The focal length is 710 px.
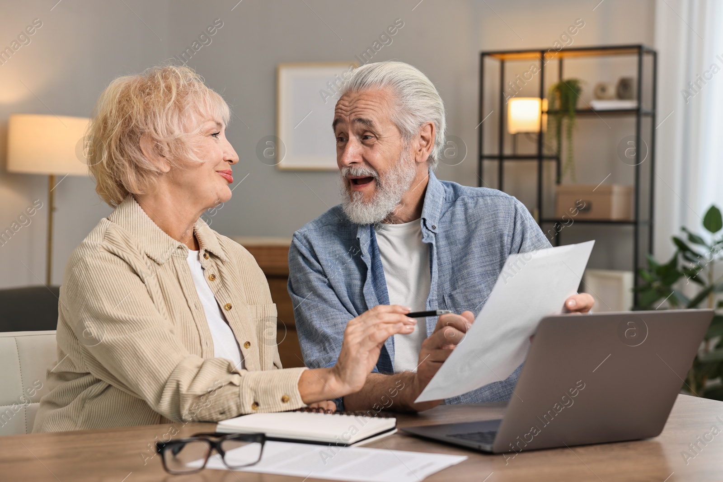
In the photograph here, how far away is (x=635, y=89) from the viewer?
13.7 ft

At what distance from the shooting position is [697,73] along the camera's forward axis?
405 cm

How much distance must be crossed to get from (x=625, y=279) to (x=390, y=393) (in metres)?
2.99

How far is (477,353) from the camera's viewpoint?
1.00m

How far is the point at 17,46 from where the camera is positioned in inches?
153

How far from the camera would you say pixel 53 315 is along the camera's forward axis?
2469mm

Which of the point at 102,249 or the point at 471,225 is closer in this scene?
the point at 102,249

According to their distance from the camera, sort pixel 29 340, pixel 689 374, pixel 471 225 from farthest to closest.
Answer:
pixel 689 374, pixel 471 225, pixel 29 340

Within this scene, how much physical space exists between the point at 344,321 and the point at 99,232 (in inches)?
22.8

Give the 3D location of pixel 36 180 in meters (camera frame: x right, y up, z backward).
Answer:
(-1.83, 0.34, -4.02)

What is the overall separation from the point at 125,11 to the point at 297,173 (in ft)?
5.18

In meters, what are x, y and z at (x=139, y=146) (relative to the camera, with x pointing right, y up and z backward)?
(-0.48, 0.20, -1.54)

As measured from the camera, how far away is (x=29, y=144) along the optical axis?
11.8 feet

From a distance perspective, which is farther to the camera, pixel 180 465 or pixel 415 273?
pixel 415 273

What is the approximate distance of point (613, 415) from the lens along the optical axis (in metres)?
1.04

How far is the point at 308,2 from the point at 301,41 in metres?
0.27

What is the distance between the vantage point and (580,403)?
101cm

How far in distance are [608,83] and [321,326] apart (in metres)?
3.17

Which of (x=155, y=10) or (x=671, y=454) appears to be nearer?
(x=671, y=454)

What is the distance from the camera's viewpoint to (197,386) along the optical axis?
116 centimetres

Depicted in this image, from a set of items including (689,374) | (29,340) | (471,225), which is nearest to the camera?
(29,340)

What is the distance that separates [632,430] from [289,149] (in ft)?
13.9

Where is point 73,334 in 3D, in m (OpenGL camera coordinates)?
(-0.55, -0.18, -1.36)
